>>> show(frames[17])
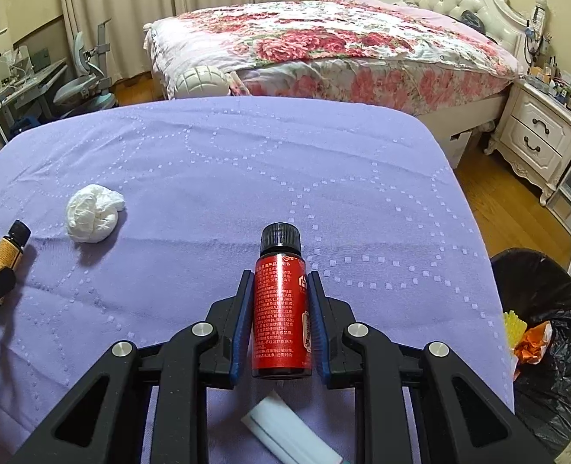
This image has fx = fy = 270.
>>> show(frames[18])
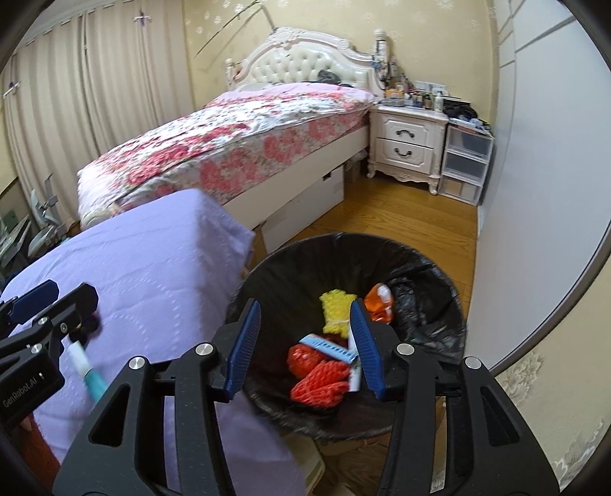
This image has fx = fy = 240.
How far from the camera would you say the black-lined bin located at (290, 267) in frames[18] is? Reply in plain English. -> The estimated depth of the black-lined bin located at (290, 267) in frames[18] from the camera is 33.4 cm.
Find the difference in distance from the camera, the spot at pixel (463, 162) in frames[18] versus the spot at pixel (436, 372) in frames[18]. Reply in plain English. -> Along the optical axis, the spot at pixel (463, 162) in frames[18] lies beyond the spot at pixel (436, 372) in frames[18] by 118.7 cm.
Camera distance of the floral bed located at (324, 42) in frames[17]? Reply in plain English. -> Along the camera's viewing axis, the floral bed located at (324, 42) in frames[17] is 47.9 cm out.
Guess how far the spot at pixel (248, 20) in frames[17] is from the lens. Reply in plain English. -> The depth at the spot at pixel (248, 20) in frames[17] is 72.3 cm.
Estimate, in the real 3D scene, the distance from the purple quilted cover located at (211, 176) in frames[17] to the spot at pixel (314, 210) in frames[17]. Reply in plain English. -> A string stretched from the purple quilted cover located at (211, 176) in frames[17] to the spot at pixel (314, 210) in frames[17] would measure 8.4 cm.
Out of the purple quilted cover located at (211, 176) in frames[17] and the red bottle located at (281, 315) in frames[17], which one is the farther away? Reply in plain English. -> From the camera's viewpoint, the farther of the purple quilted cover located at (211, 176) in frames[17] and the red bottle located at (281, 315) in frames[17] is the purple quilted cover.
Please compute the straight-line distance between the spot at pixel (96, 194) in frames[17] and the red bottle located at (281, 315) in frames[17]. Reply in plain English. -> The segment joining the spot at pixel (96, 194) in frames[17] and the red bottle located at (281, 315) in frames[17] has a length of 14.6 cm.
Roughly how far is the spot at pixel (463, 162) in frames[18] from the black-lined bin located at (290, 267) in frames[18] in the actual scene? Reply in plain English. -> The spot at pixel (463, 162) in frames[18] and the black-lined bin located at (290, 267) in frames[18] are 153.0 cm apart.
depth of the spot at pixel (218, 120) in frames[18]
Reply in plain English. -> The photo places the spot at pixel (218, 120) in frames[18] at a depth of 97.9 cm.
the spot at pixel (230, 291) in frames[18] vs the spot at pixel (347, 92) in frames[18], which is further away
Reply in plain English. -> Between the spot at pixel (230, 291) in frames[18] and the spot at pixel (347, 92) in frames[18], the greater distance from the camera belongs to the spot at pixel (347, 92) in frames[18].
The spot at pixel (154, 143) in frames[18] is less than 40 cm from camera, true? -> No
